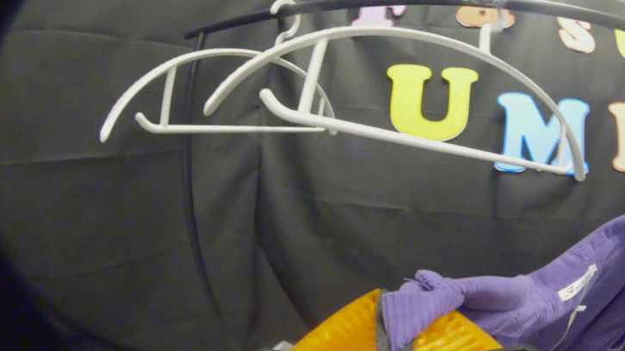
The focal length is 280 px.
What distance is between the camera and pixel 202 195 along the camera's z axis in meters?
1.009

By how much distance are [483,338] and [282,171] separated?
1073mm

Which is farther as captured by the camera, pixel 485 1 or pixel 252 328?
pixel 252 328

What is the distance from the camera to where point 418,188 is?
2.985 ft

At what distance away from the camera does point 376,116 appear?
3.165 ft

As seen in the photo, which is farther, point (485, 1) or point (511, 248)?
point (511, 248)

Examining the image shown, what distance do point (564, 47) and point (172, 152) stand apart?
151.6 centimetres

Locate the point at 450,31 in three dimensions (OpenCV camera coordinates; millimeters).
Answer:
(489, -619, 808)

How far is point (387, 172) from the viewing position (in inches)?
37.61

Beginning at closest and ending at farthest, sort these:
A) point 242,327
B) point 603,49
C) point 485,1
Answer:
point 485,1 < point 603,49 < point 242,327

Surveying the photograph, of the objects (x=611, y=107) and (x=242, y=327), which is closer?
(x=611, y=107)

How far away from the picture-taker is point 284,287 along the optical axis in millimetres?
1207

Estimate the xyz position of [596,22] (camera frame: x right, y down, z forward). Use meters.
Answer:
(0.282, -0.181, 0.122)

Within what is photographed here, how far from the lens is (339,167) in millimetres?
1030

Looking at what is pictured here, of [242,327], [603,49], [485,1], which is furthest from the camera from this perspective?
[242,327]

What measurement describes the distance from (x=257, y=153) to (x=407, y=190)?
63.6 cm

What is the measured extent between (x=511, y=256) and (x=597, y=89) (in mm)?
809

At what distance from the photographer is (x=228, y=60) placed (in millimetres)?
988

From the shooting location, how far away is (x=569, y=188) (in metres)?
0.657

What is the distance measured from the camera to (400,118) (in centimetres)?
93.3

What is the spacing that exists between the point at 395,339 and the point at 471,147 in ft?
2.990

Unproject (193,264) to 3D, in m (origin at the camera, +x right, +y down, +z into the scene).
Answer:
(-0.502, 0.409, 0.998)

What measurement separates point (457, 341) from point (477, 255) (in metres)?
0.945
